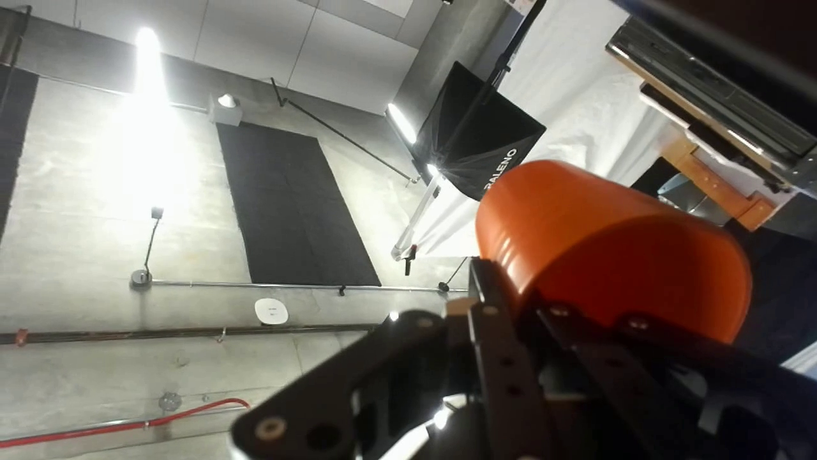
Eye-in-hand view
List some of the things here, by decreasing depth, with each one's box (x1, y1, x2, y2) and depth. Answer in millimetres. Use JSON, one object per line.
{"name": "black acoustic panel", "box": [218, 124, 380, 286], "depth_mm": 3944}
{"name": "black acoustic panel", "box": [0, 66, 38, 238], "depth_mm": 3281}
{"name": "white fabric backdrop", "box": [412, 0, 668, 257], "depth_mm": 1858}
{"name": "orange bracket", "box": [662, 138, 775, 231], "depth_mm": 1619}
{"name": "black softbox light", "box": [412, 62, 546, 201], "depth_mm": 1580}

